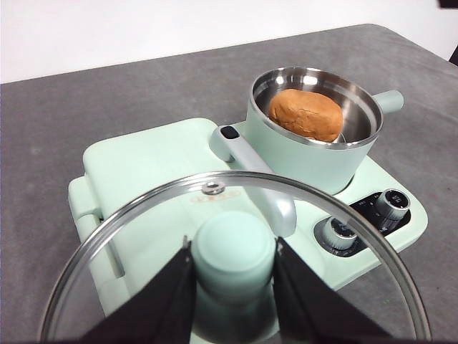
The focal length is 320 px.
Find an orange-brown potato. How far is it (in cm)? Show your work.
Position in the image: (306, 113)
Opposite edges: (269, 104), (343, 123)
Span in pixels = √((343 - 269)² + (123 - 104)²) = 76 px
Real span ≈ 9.2 cm
Distance from the camera = focal length · real span / span in pixels = 320 · 9.2 / 76 = 38.7 cm
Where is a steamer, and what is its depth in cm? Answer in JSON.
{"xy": [300, 162], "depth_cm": 34.9}
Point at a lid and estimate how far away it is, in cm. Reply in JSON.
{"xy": [215, 188], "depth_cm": 19.8}
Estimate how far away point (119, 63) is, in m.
0.660
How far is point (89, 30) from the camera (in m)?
0.589
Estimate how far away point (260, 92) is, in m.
0.410
